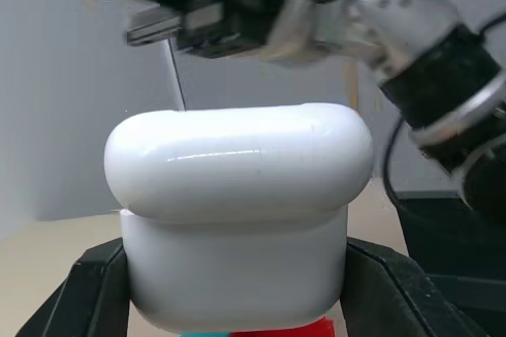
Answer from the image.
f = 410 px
Side to side, the width of the white case is about 4.7 cm.
